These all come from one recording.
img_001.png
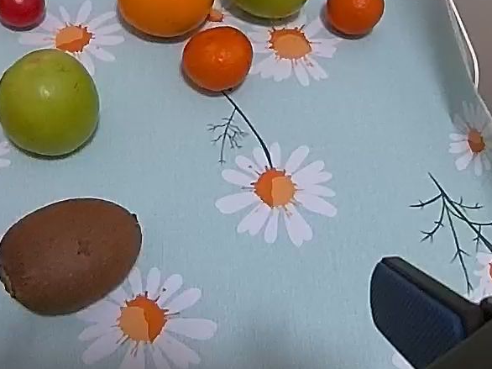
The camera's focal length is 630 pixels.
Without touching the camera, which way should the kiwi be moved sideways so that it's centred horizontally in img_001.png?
right
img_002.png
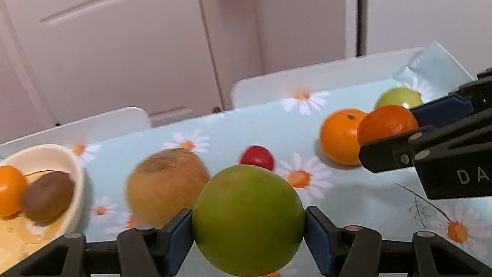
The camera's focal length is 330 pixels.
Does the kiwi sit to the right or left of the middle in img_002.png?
left
